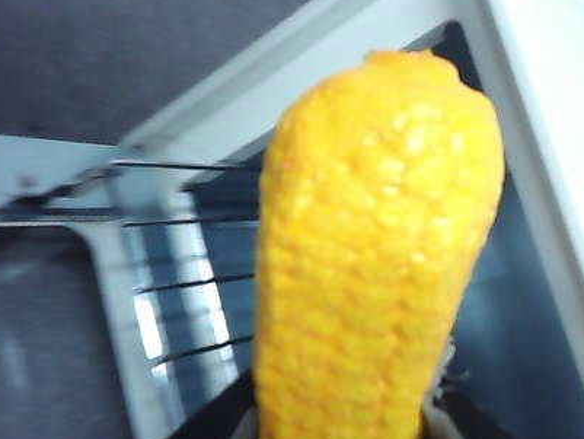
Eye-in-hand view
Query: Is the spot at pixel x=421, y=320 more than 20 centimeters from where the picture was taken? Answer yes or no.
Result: no
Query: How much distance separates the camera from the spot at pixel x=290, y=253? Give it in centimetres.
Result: 9.6 centimeters
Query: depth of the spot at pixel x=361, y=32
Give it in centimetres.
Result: 22.2 centimeters
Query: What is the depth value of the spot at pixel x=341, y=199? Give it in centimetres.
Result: 9.2 centimeters
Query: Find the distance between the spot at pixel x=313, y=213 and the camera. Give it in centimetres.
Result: 9.4 centimeters
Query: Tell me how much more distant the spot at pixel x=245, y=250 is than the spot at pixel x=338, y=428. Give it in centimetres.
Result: 21.5 centimeters
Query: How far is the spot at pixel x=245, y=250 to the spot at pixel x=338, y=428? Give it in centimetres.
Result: 21.7 centimeters
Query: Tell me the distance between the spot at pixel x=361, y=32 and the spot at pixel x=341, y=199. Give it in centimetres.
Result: 14.3 centimeters
